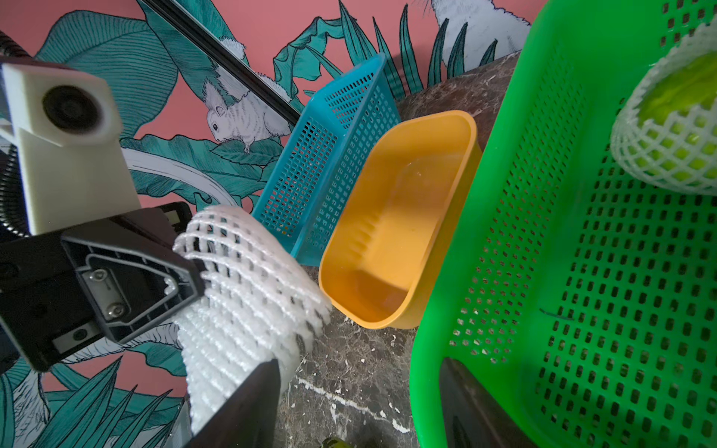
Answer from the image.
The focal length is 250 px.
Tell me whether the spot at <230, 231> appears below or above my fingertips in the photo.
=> Above
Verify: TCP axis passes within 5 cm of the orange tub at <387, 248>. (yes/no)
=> No
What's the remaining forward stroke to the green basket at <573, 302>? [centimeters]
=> ~9 cm
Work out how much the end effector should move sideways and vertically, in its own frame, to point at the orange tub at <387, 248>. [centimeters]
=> 4 cm right, 9 cm down
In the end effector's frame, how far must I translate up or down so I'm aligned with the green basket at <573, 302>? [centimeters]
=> 5 cm down
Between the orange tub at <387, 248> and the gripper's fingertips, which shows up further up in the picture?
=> The orange tub at <387, 248>
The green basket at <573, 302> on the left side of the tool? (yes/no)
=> No
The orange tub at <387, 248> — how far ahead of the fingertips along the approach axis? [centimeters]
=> ~25 cm
